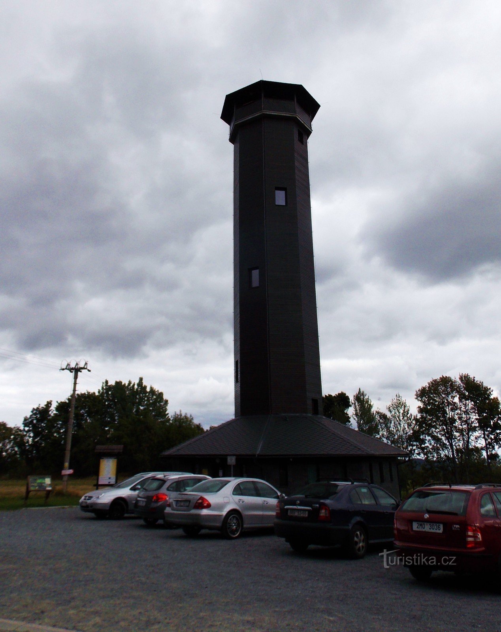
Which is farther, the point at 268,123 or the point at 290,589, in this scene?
the point at 268,123

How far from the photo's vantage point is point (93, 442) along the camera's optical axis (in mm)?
73250

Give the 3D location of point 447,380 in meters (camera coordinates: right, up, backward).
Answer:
(21.16, -6.98, -54.59)

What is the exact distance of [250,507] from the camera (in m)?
12.7

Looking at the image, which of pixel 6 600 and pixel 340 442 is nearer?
pixel 6 600

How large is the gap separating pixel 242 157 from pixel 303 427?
16.9 meters

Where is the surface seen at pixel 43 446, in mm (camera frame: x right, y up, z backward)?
(-30507, -19318, -74938)

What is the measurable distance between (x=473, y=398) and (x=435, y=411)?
4.08 metres

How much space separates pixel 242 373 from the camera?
27844 mm

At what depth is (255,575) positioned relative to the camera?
772cm

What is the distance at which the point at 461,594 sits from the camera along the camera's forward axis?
22.3 ft

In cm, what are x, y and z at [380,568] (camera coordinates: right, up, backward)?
(222, -432, -869)

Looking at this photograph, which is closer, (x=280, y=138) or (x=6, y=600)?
(x=6, y=600)

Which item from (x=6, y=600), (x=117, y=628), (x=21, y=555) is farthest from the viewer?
(x=21, y=555)

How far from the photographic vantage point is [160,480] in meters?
15.3

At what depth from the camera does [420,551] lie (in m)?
7.20

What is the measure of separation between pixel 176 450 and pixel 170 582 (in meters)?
19.4

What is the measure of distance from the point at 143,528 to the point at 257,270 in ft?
56.7

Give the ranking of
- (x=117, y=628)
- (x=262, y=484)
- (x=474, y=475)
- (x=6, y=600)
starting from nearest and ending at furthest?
(x=117, y=628) → (x=6, y=600) → (x=262, y=484) → (x=474, y=475)

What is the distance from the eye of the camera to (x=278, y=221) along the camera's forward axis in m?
29.2

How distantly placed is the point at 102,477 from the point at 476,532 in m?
21.4

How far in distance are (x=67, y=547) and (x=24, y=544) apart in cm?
116

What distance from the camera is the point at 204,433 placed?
27.2 meters
